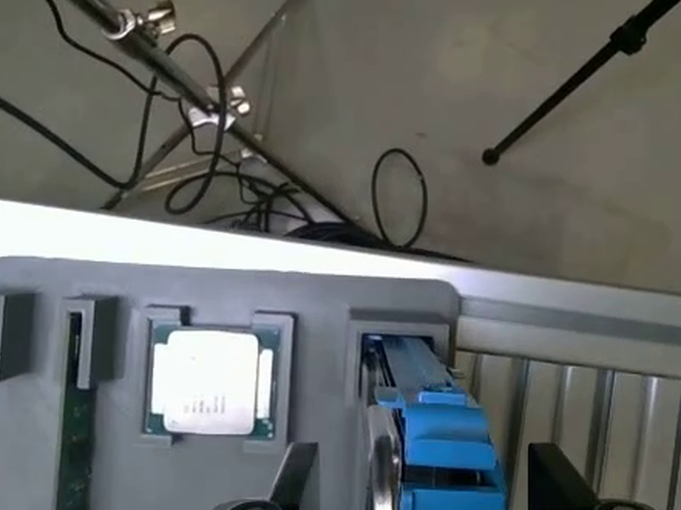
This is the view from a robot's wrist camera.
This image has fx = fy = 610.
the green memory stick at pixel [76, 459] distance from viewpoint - 0.26 m
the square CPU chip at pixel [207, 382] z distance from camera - 0.26 m
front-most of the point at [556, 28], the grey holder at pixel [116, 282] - the grey holder at pixel [116, 282]
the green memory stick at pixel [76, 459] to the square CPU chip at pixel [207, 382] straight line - 0.06 m
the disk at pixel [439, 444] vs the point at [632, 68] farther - the point at [632, 68]
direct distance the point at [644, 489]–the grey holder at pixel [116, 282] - 0.25 m
